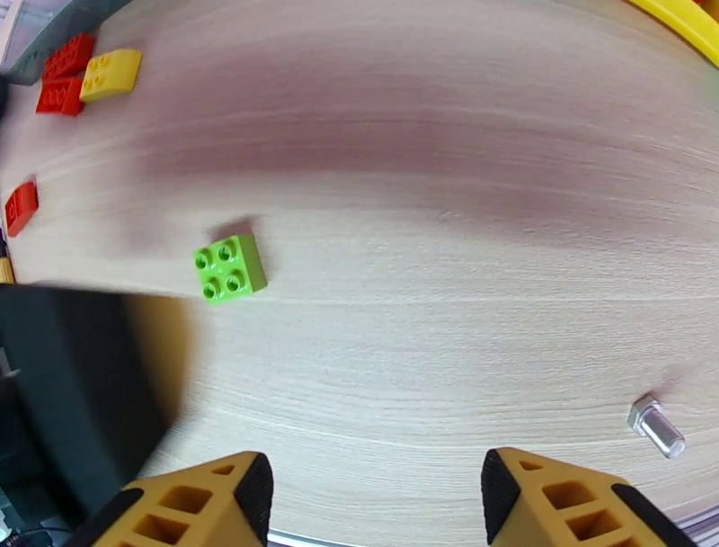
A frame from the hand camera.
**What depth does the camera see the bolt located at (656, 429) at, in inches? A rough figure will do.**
about 6 inches

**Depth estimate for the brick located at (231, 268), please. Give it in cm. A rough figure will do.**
about 19 centimeters

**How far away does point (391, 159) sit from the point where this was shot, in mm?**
about 186 millimeters

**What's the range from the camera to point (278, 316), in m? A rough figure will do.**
about 0.21 meters

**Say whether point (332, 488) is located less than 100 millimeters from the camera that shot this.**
no

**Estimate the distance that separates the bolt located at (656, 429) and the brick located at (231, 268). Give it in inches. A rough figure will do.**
about 10 inches

